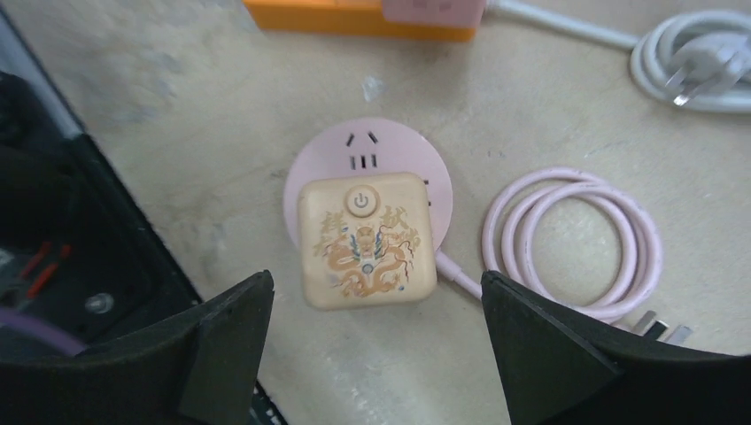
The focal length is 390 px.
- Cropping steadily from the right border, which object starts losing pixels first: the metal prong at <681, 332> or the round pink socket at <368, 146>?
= the metal prong
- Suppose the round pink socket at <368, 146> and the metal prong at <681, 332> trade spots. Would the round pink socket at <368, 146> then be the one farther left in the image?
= no
